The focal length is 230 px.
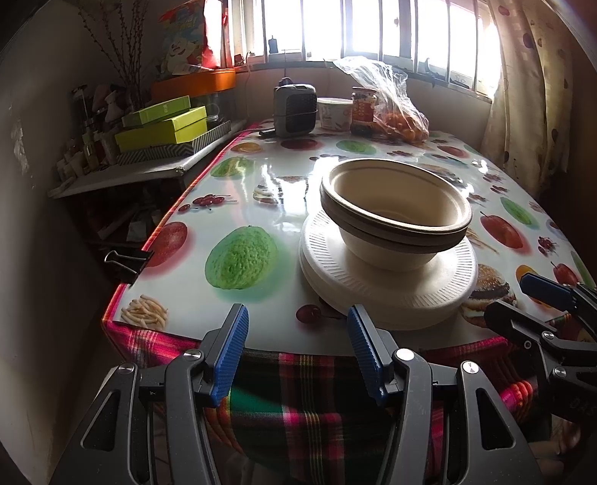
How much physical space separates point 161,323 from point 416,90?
3.204 ft

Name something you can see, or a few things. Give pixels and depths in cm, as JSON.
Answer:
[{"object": "jar", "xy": [363, 110], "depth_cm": 52.0}, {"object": "table", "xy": [259, 208], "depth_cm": 29.6}, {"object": "white tub", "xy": [336, 112], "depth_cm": 56.2}, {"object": "small grey heater", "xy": [296, 109], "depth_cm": 48.6}, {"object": "binder clip", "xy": [128, 259], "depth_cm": 22.7}]

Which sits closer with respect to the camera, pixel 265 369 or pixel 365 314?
pixel 365 314

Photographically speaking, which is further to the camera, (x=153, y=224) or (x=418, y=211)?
(x=153, y=224)

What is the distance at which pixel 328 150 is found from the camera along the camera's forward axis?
1.507ft

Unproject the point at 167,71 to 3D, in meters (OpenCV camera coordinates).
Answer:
(-0.439, -0.586, 0.542)

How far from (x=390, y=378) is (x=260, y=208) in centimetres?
26.0

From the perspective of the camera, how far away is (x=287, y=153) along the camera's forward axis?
1.477 ft

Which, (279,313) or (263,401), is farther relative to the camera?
(279,313)

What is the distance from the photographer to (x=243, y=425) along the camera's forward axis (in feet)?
0.402

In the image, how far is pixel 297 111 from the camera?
1.617 feet

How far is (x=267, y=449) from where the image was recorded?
11.4cm

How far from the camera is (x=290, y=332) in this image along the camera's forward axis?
0.168 meters

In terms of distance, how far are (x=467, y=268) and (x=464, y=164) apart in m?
0.453

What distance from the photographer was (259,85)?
72.3 centimetres

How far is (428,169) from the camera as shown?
15.81 inches

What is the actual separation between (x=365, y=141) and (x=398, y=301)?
1.552 feet

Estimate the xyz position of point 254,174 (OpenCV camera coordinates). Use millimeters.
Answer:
(-72, -112, 373)
